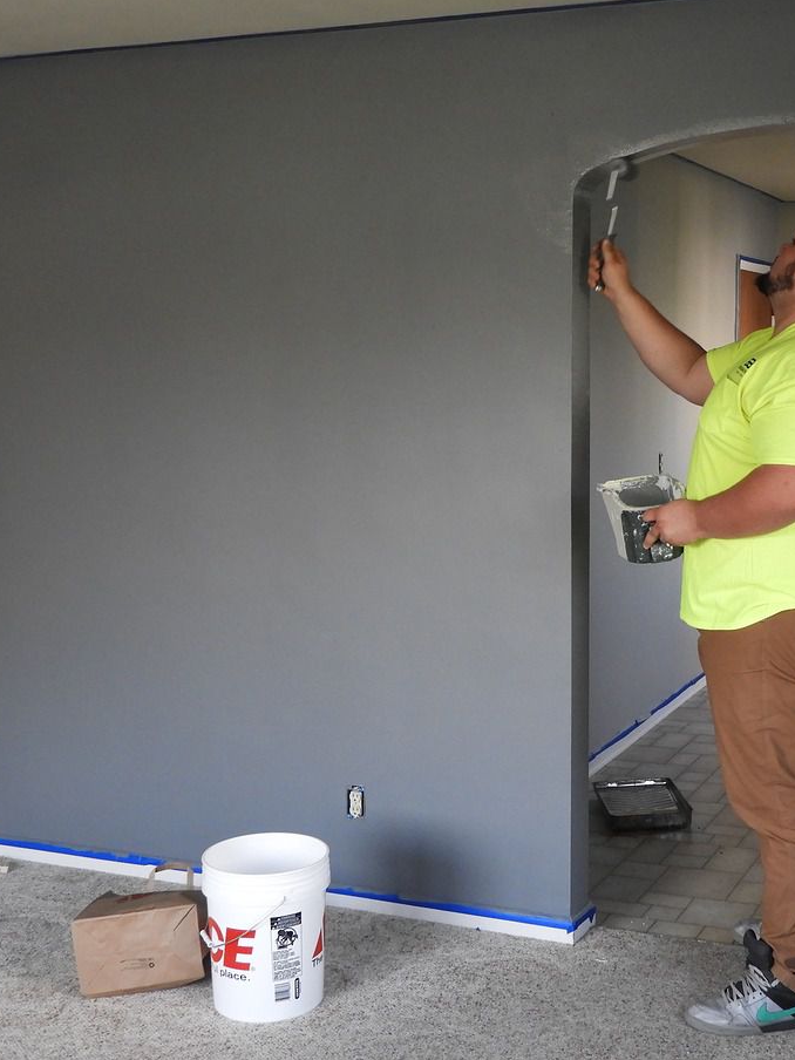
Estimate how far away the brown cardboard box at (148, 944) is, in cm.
326.0
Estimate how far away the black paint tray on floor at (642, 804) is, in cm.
460.2
